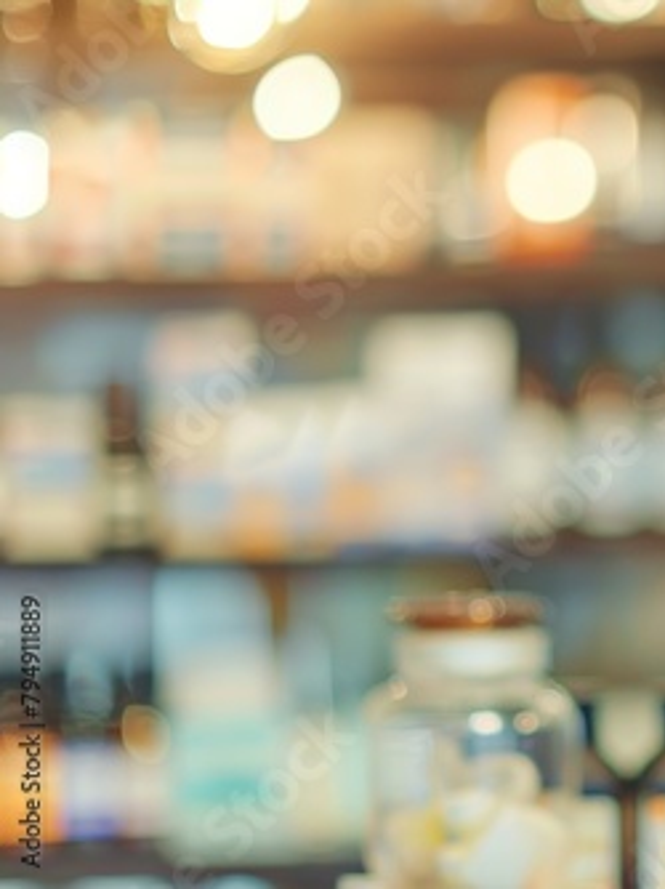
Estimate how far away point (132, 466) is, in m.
2.431
